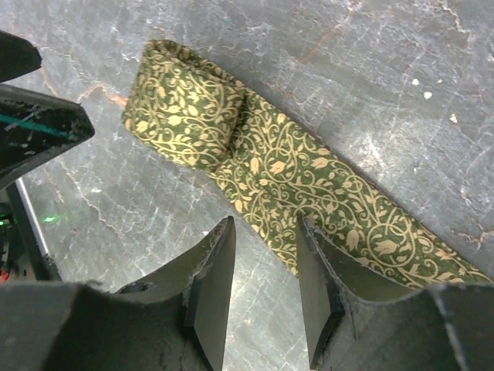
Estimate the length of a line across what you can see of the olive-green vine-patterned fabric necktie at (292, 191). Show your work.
Actual size ~ 5.4 cm
Opposite edges: (259, 234), (327, 149)
Size in the image = sqrt((327 - 259)**2 + (234 - 149)**2) = 109 px
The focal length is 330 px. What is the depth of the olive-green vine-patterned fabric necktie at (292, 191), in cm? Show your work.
Distance from the camera = focal length * actual size / size in the image = 330 * 5.4 / 109 = 16.3 cm
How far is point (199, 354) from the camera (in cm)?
7.4
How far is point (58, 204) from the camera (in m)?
0.285
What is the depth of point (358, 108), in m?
0.146
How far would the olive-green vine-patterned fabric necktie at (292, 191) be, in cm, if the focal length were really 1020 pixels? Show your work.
Distance from the camera = focal length * actual size / size in the image = 1020 * 5.4 / 109 = 50.5 cm
